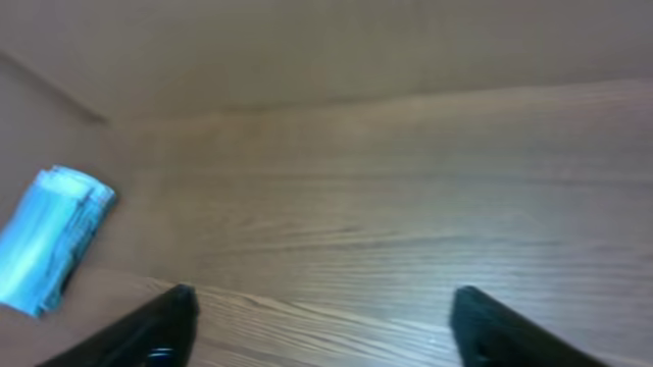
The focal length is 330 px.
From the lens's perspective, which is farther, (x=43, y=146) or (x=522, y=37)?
(x=43, y=146)

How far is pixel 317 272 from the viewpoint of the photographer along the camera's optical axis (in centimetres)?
48.8

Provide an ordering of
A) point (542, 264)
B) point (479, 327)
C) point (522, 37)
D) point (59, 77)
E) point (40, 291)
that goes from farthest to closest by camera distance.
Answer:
point (59, 77) > point (40, 291) > point (522, 37) > point (542, 264) > point (479, 327)

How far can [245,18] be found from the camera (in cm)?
51.6

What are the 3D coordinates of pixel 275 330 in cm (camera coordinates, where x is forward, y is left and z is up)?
(46.8, 6.7, -21.1)

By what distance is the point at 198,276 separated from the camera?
557mm

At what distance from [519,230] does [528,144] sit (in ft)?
0.440

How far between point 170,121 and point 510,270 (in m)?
0.762

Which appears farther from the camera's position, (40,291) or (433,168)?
(40,291)

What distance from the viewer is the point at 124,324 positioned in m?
0.068

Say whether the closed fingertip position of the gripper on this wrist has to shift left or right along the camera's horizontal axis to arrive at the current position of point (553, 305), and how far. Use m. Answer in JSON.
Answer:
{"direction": "right", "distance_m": 0.261}

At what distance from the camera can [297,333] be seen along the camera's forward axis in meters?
0.456

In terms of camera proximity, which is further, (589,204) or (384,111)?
(384,111)

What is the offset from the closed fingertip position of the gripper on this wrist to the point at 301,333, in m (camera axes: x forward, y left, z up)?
(0.359, 0.030, -0.174)

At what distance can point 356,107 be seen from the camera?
2.020 ft

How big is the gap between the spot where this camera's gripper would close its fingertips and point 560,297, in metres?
0.400

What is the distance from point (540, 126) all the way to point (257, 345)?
0.514 m

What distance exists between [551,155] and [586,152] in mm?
40

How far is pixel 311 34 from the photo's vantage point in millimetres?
518

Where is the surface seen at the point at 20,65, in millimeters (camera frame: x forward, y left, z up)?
(737, 679, 261)

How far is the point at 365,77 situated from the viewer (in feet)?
1.891

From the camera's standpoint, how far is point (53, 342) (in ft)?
1.960

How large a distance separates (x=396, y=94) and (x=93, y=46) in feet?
1.937

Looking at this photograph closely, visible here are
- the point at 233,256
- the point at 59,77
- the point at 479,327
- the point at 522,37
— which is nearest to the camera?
the point at 479,327

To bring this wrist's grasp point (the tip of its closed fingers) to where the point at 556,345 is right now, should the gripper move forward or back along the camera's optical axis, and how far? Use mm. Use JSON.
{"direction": "back", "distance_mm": 35}

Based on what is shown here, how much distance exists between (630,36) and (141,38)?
74.9cm

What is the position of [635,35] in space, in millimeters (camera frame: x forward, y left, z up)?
(425, -402, 190)
